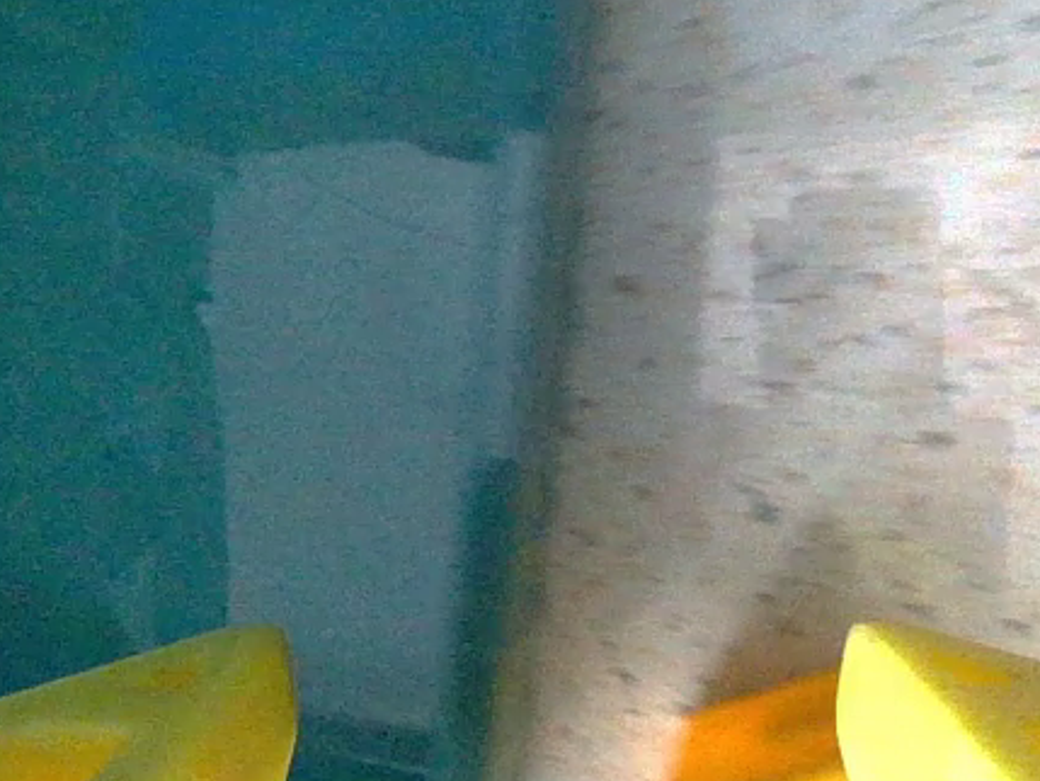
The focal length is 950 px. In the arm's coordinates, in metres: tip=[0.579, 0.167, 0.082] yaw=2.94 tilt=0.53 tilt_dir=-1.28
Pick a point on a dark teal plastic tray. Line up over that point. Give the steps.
Dark teal plastic tray: pixel (170, 301)
Going straight down, the gripper lands at: (666, 533)
Gap right in the picture ≈ -0.092 m
Gap up in the picture ≈ 0.039 m
Picture right, in the arm's axes = (cos(yaw), sin(yaw)) = (cos(2.94), sin(2.94)) = (-0.980, 0.200)
Picture up, in the arm's axes = (-sin(yaw), cos(yaw)) = (-0.200, -0.980)
Move = gap right * picture right + gap up * picture up = -0.092 * (-0.980, 0.200) + 0.039 * (-0.200, -0.980) = (0.082, -0.057) m
Goal = tip + move = (0.579, 0.167) + (0.082, -0.057) = (0.661, 0.110) m
Length of the move = sqrt(0.082^2 + (-0.057)^2) = 0.100 m
Lined up to begin with (within 0.02 m)? 0.100 >= 0.02, so no
